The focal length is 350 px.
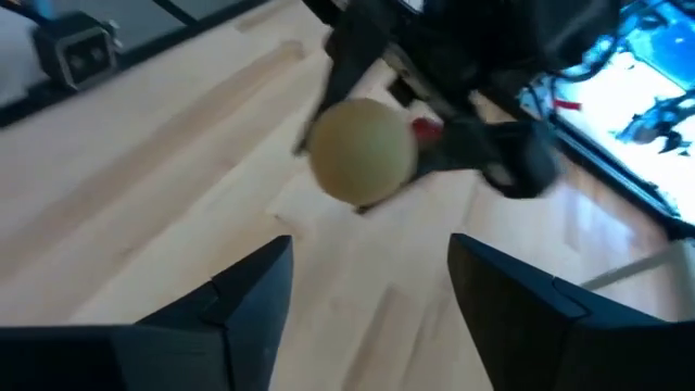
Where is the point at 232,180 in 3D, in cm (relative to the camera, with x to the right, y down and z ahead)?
(-10.1, -1.2, 31.5)

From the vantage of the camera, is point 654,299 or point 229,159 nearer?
point 229,159

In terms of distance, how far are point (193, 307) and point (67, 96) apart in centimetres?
31.9

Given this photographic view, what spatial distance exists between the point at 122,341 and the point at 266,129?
1.115 feet

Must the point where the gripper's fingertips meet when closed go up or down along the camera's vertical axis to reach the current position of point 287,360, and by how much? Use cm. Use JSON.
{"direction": "down", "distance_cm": 10.2}

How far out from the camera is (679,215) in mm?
590

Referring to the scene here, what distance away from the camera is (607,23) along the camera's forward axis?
149mm

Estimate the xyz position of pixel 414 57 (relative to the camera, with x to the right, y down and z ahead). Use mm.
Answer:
(38, -76, 196)

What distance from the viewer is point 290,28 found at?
0.472 meters

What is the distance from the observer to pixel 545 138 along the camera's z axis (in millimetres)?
195

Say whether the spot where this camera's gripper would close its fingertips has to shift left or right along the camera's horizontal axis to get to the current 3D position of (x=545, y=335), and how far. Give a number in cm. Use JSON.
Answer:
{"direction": "right", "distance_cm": 2.5}

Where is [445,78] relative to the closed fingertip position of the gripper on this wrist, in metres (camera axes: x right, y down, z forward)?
(0.044, -0.082, 0.085)

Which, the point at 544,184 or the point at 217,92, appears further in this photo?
the point at 217,92

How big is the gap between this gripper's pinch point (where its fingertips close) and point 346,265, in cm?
21.2

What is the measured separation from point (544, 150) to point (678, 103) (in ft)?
11.812

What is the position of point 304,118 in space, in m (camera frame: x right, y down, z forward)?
(-0.046, -0.083, 0.392)

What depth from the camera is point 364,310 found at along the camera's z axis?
11.81 inches

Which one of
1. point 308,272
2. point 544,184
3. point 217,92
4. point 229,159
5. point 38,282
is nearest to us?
point 544,184

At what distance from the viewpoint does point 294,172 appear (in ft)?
1.141

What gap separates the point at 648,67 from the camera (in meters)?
3.315

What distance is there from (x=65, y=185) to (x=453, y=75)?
27.8 cm

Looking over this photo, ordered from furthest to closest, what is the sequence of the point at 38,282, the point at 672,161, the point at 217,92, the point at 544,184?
the point at 672,161 > the point at 217,92 > the point at 38,282 > the point at 544,184

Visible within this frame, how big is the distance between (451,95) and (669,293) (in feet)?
1.765

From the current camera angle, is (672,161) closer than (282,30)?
No

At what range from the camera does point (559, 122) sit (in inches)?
23.84

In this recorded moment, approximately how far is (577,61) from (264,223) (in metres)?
0.244

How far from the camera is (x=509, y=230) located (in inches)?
16.98
